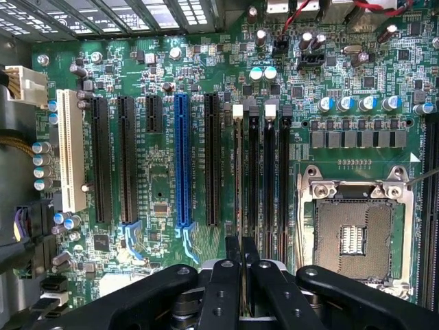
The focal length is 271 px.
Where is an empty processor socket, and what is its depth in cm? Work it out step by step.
Position in the image: (349, 233)
Edge pixels: (316, 237), (388, 240)
Size in pixels = sqrt((388 - 316)^2 + (240 - 237)^2) = 72 px
True size ≈ 4.8 cm
Distance from the camera = focal length * true size / size in pixels = 271 * 4.8 / 72 = 18.1 cm
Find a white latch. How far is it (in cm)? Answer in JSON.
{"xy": [239, 110], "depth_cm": 16.9}
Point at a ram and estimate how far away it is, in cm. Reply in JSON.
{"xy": [239, 179], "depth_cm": 18.6}
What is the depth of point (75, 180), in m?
0.191
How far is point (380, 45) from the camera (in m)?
0.174
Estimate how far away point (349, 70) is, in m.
0.177
